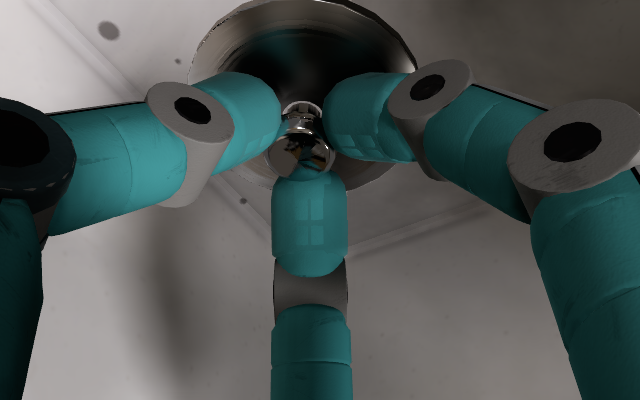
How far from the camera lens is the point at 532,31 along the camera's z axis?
0.35 m

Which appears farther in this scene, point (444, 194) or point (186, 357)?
point (444, 194)

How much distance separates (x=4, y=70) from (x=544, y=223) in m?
0.32

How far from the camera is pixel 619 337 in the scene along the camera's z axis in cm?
7.2

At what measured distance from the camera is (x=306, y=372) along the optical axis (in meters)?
0.15

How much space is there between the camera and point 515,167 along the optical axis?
0.10 m

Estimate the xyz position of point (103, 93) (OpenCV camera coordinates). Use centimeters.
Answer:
(-13.6, -6.7, 38.3)

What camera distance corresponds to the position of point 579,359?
7.8 centimetres

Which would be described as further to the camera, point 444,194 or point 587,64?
point 444,194

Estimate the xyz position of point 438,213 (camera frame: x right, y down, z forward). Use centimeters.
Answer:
(9.0, 1.0, 46.1)

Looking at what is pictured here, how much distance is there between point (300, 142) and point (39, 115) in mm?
68

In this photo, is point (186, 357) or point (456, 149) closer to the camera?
point (456, 149)

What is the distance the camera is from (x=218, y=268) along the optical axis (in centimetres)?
42.7

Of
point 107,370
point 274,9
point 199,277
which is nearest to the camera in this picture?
point 274,9

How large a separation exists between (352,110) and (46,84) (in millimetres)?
264

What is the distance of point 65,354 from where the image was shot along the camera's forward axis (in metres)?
0.30

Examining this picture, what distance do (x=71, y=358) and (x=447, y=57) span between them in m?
0.27

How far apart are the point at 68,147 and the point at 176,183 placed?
2.6 cm

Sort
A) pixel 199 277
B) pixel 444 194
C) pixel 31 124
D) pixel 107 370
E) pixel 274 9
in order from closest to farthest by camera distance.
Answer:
1. pixel 31 124
2. pixel 274 9
3. pixel 107 370
4. pixel 199 277
5. pixel 444 194

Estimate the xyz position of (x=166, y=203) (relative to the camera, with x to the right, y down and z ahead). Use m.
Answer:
(-0.033, 0.001, 0.131)

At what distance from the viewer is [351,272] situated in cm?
48.8

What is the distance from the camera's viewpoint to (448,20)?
34.9 centimetres

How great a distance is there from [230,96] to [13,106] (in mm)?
50
